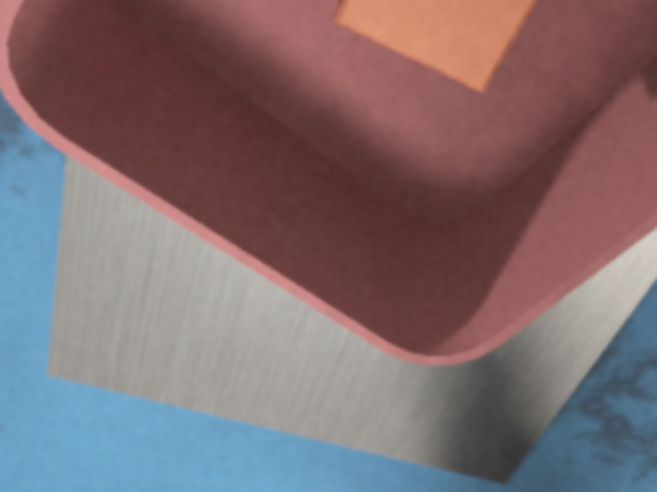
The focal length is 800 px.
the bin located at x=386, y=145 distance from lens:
0.28 m
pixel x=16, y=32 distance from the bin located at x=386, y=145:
0.12 m
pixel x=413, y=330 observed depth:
0.25 m
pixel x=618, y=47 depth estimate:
0.24 m
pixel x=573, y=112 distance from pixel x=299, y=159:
0.09 m
